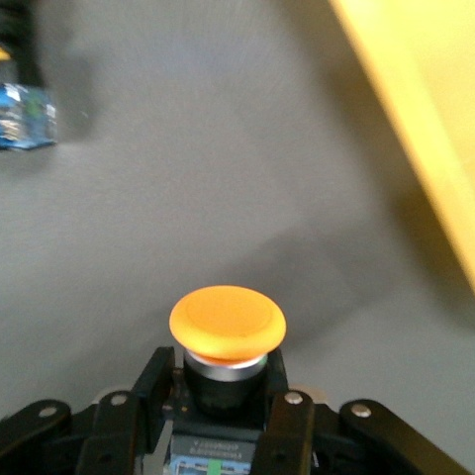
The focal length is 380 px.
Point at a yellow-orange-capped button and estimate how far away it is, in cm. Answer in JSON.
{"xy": [228, 324], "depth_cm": 13.0}
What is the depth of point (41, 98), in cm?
15.9
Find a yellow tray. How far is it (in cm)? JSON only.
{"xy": [456, 68], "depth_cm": 17.9}
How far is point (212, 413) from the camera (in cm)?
13.3
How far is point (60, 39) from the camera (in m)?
0.165
